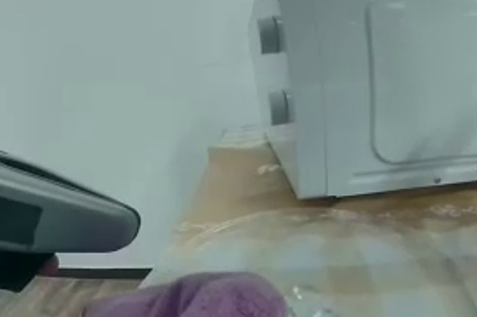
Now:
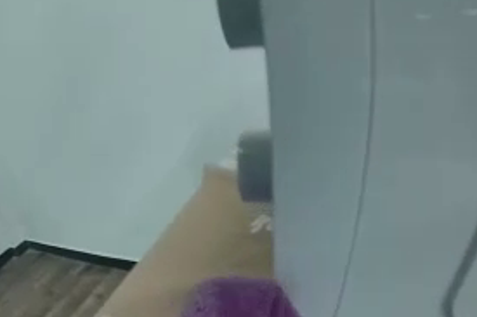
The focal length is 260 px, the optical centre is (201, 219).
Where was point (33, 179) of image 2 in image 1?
hidden
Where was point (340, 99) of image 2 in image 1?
[312, 67]
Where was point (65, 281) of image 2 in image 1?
[58, 298]
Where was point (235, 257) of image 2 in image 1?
[255, 184]
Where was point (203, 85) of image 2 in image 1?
[184, 97]
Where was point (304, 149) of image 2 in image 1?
[302, 85]
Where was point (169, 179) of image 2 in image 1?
[157, 183]
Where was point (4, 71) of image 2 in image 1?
out of view
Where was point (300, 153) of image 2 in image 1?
[301, 86]
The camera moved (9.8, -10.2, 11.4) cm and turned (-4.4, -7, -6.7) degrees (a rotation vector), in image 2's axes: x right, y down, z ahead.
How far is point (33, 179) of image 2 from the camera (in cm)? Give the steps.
Same point in image 1: hidden, so can't triangulate
Depth by eye ~ 133.4 cm
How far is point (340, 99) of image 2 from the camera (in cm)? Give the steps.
Same point in image 1: (312, 67)
Lens distortion: too large to triangulate
Depth by eye ~ 6.2 cm
